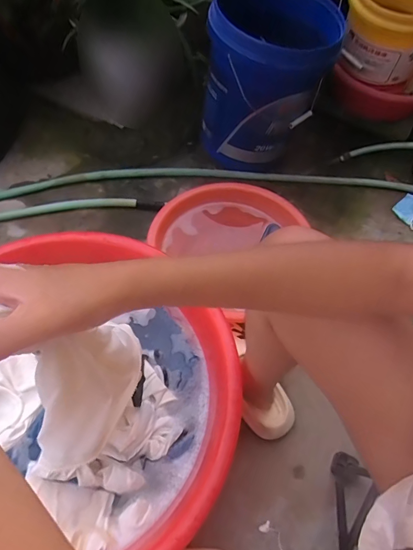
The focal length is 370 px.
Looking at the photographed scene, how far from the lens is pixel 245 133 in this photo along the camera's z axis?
0.945 meters

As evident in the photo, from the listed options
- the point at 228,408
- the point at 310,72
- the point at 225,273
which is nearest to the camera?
the point at 225,273

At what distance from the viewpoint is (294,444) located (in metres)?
0.699

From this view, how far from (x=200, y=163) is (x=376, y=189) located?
1.656 feet

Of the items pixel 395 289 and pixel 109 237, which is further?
pixel 109 237

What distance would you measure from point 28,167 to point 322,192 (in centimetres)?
82.1

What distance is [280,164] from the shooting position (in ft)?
3.428

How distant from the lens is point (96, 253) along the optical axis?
72.1 cm

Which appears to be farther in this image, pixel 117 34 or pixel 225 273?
pixel 117 34

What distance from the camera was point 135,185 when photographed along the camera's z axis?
1.016 m

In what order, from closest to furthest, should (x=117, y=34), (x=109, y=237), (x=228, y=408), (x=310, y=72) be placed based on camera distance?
(x=228, y=408) < (x=109, y=237) < (x=310, y=72) < (x=117, y=34)

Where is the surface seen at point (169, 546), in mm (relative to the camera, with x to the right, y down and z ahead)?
(-45, 333, 464)

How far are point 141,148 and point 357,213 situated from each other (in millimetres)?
635

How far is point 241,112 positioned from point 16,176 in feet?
2.060

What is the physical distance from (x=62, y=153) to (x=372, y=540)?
1081mm

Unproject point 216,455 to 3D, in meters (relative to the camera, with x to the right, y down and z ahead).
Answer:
(0.015, 0.252, 0.524)

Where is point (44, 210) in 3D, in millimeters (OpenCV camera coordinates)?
(-418, -166, 967)

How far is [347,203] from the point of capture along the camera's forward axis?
1029mm

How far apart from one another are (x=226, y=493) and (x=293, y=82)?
849mm

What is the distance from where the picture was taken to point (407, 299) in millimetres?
282

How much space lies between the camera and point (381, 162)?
3.482ft

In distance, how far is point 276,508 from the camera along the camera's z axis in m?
0.638

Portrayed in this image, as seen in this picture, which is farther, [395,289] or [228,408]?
[228,408]
